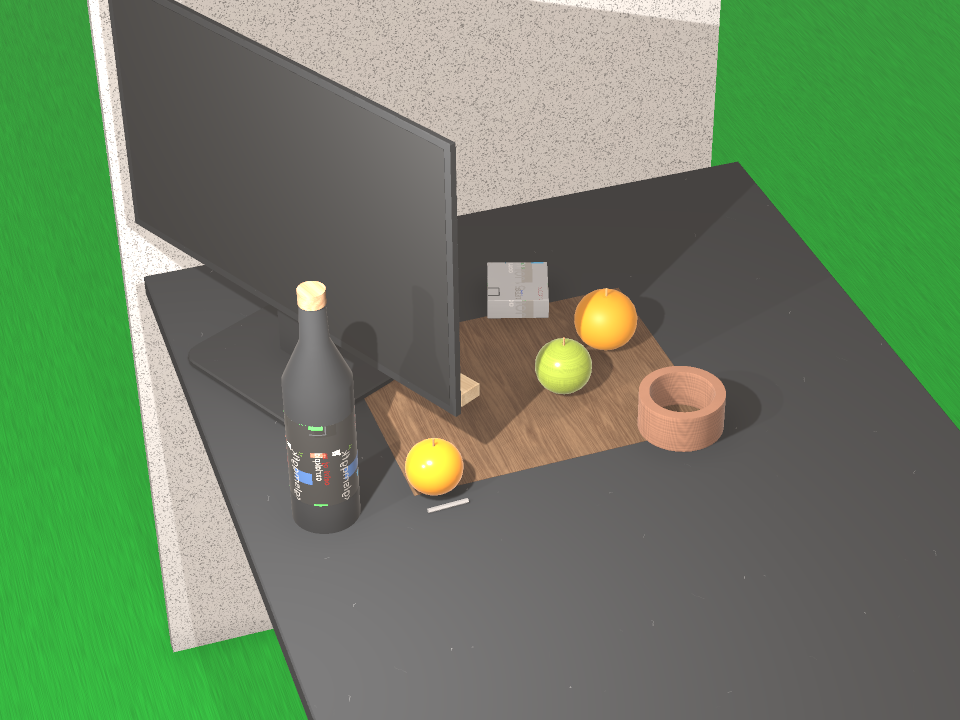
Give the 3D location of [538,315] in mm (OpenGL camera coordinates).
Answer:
(72, 55, -2753)

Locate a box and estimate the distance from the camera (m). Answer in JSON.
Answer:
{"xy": [517, 290], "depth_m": 2.756}

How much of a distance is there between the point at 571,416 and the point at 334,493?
0.336m

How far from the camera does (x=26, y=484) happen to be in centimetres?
370.0

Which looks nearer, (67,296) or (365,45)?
(365,45)

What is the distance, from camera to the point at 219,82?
2511 millimetres

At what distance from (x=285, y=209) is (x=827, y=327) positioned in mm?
693

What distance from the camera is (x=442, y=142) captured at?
7.433ft

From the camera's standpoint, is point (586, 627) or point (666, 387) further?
point (666, 387)

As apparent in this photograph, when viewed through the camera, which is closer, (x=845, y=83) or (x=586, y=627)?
(x=586, y=627)

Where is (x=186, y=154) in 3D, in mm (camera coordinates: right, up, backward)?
(-348, 243, -2631)

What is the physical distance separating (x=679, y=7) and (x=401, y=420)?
2.537 feet

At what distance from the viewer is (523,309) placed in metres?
2.747

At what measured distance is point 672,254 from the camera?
2.866m

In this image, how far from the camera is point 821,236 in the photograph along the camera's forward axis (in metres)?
4.269

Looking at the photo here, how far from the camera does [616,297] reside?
105.11 inches

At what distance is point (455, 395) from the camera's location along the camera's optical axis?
245.1cm

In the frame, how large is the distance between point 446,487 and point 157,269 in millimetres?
698
